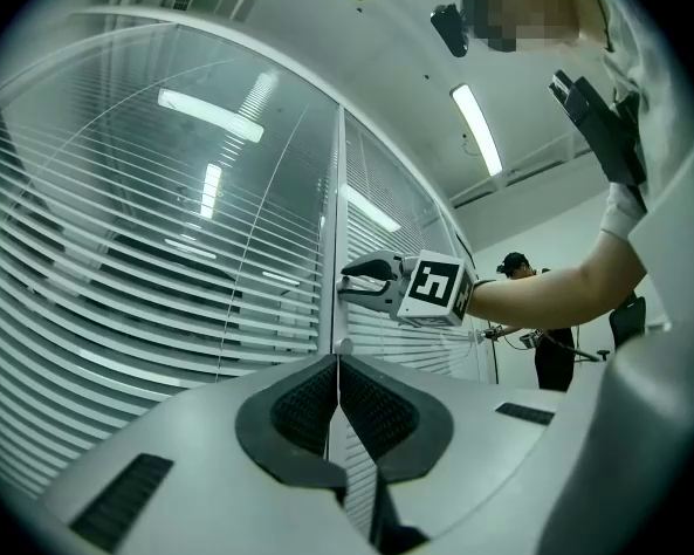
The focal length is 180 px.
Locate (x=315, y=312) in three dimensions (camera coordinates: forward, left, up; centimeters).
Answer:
(31.8, 5.8, -6.4)

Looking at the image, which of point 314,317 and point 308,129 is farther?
point 308,129

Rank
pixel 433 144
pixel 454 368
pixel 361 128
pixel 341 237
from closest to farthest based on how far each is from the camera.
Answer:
pixel 341 237 < pixel 454 368 < pixel 361 128 < pixel 433 144

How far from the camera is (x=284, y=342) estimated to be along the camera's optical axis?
26.3 centimetres

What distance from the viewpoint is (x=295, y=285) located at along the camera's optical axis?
307 millimetres

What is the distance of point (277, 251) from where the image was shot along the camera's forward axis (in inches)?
11.88

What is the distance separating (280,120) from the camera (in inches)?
16.22

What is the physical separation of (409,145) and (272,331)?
3.07 meters

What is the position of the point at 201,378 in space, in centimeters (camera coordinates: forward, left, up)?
(16.7, 18.1, -13.1)

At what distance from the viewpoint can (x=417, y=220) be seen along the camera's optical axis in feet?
3.07

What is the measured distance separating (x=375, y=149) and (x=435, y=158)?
2247 mm

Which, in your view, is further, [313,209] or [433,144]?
[433,144]

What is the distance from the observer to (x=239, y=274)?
0.24 m

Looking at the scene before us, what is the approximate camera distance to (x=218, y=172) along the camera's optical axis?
249 millimetres

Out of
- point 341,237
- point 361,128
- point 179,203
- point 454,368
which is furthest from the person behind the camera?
point 361,128

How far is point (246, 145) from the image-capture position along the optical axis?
30.6 cm

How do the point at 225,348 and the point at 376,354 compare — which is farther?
the point at 376,354

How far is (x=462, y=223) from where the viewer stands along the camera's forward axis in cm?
301.9

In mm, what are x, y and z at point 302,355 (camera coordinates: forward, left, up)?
(274, 72, -129)

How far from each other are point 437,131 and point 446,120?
0.732 feet

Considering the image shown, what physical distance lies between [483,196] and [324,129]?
3829 mm

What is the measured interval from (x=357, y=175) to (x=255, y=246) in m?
0.53

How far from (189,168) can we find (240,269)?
0.701 ft
